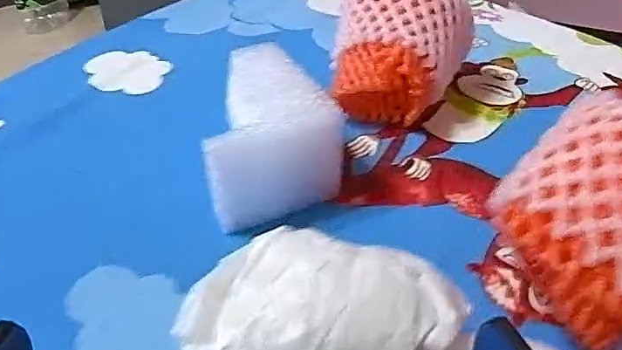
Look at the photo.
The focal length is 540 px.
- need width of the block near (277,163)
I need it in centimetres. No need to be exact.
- Approximately 6 centimetres
